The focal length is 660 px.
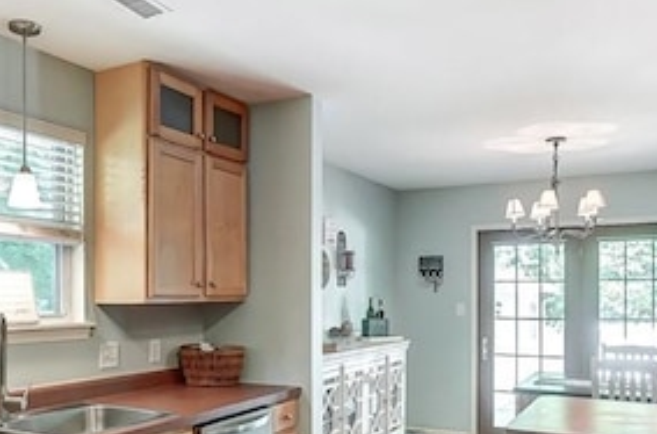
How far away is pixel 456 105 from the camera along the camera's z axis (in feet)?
12.5

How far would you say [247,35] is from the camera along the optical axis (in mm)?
2759

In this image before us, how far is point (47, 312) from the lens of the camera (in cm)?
284

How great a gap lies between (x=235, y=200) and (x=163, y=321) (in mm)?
739

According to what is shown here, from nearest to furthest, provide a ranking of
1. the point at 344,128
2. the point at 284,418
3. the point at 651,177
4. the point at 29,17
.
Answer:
the point at 29,17 < the point at 284,418 < the point at 344,128 < the point at 651,177

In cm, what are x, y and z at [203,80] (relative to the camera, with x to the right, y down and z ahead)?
(-62, -64, 327)

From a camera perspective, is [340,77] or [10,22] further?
[340,77]

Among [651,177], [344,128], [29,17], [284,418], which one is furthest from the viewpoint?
[651,177]

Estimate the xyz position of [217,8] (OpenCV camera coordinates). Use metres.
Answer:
(-0.41, -0.73, 2.51)

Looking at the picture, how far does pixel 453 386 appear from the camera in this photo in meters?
6.12

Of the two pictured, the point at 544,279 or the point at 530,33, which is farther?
the point at 544,279

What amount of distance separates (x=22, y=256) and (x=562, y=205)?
4726mm

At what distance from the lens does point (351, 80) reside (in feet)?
10.9

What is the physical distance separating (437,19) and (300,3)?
538mm

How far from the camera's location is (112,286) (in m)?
2.93

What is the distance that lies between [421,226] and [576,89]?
3.07 meters

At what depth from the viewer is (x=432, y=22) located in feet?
8.83

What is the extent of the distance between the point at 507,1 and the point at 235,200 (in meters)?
1.61

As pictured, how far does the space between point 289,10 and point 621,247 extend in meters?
4.29

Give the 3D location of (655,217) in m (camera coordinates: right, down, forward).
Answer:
(2.65, 0.05, 5.68)

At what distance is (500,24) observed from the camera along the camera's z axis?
8.94ft

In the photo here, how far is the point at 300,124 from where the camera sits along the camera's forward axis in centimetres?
355
